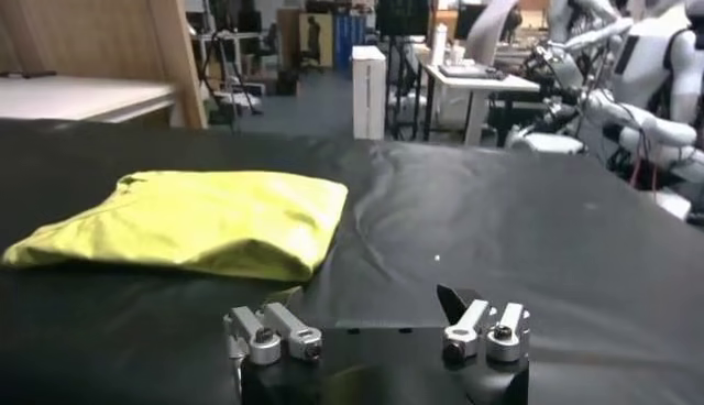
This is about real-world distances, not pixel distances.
(1) Please determine how far apart the spot at pixel (73, 100) and the spot at pixel (202, 274) are.
Solution: 1.04 meters.
(2) Which is at a greater distance from the camera, the spot at pixel (73, 100) or the spot at pixel (202, 274)?
Solution: The spot at pixel (73, 100).
(3) Let me know the depth of the spot at pixel (655, 163).
Solution: 1.62 meters.
